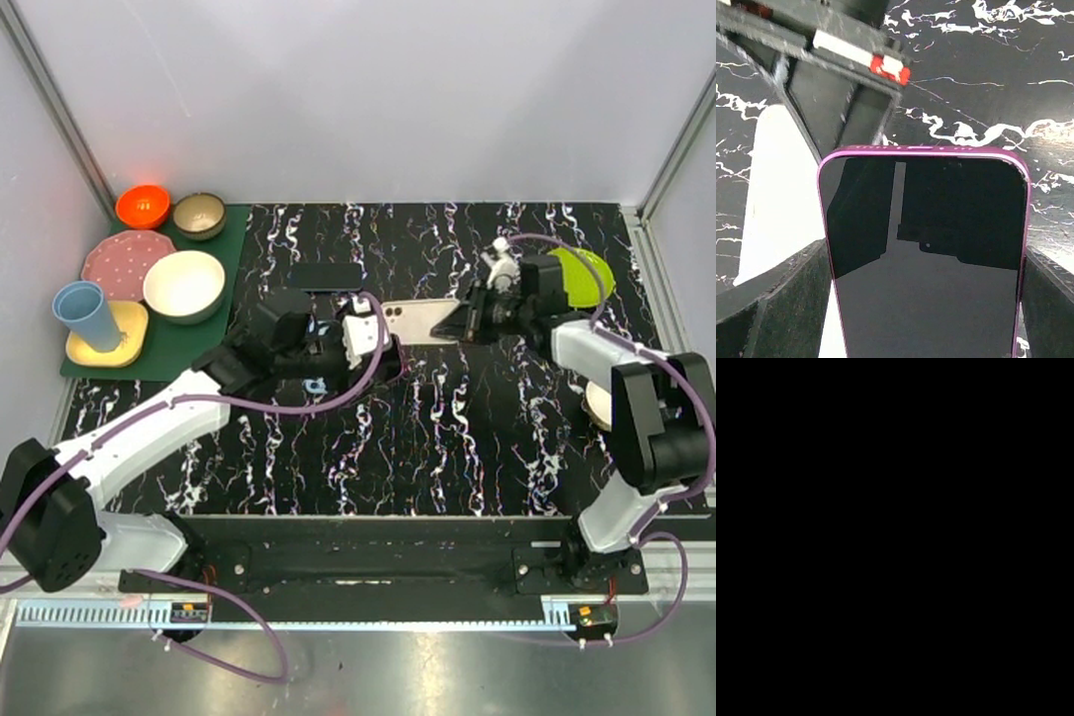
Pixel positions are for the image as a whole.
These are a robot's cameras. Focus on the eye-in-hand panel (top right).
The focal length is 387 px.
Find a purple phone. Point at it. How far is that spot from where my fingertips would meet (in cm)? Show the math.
Where the fingertips would meet: pixel (927, 255), depth ≈ 14.9 cm
Purple phone: pixel (924, 320), depth ≈ 14.4 cm
Ahead = object depth - fingertip depth = 14.4 - 14.9 = -0.5 cm
Right of the fingertips ≈ -0.1 cm
Down from the fingertips ≈ 2.4 cm
Total distance = √(ahead² + right² + down²) = √((-0.5)² + (-0.1)² + 2.4²) = 2.5 cm
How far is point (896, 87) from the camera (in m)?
0.200
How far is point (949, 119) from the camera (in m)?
0.370
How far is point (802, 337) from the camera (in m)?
0.109
